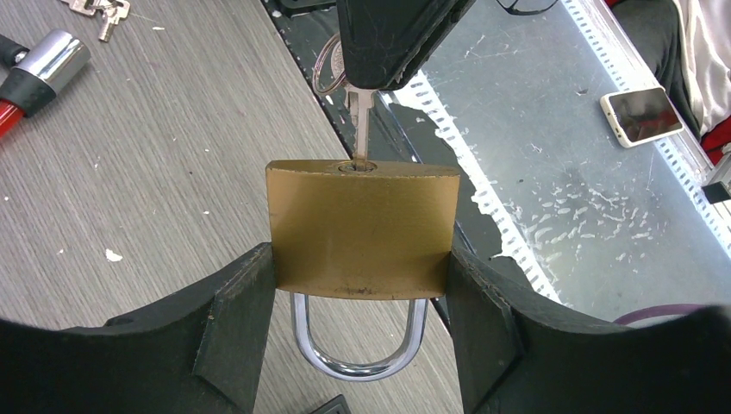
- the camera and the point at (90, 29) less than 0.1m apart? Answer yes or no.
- no
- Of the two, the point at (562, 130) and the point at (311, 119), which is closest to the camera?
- the point at (311, 119)
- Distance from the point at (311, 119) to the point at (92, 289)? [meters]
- 0.203m
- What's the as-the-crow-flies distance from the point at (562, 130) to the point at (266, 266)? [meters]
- 0.451m
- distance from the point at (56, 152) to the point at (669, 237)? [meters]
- 0.654m
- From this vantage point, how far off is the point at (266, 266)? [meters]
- 0.131m
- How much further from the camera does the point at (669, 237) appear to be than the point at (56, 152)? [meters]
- 0.243m
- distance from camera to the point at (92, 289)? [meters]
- 0.227m
